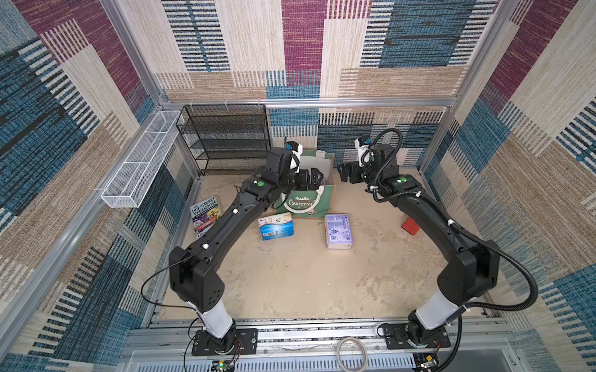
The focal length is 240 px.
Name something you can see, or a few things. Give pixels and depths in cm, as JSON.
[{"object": "blue wave tissue pack", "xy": [277, 226], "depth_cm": 92.2}, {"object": "black wire mesh shelf", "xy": [217, 136], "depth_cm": 111.0}]
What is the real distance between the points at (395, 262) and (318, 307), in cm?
34.7
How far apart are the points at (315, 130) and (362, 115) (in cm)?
21.7
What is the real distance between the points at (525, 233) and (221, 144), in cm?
119.1
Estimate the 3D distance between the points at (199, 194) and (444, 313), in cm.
107.9
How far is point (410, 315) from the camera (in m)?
0.69
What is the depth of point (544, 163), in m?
0.63
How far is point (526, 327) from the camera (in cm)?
71.2
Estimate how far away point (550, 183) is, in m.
0.62
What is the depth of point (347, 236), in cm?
91.9
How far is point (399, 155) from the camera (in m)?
1.22
